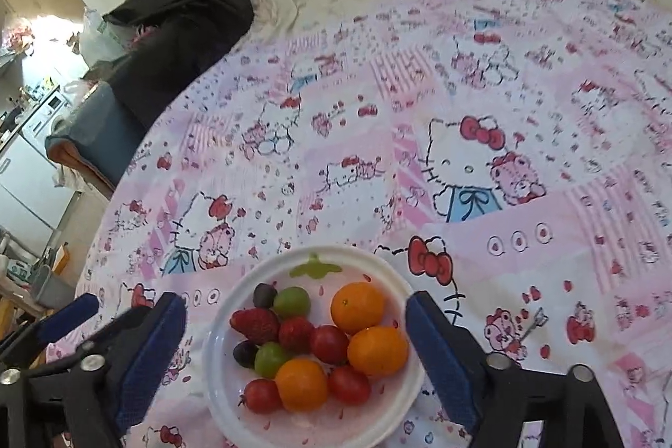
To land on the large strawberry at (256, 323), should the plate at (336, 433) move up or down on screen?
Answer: up
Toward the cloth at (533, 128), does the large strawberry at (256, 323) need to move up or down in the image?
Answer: up
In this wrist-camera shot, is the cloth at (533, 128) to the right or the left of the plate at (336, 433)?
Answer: right
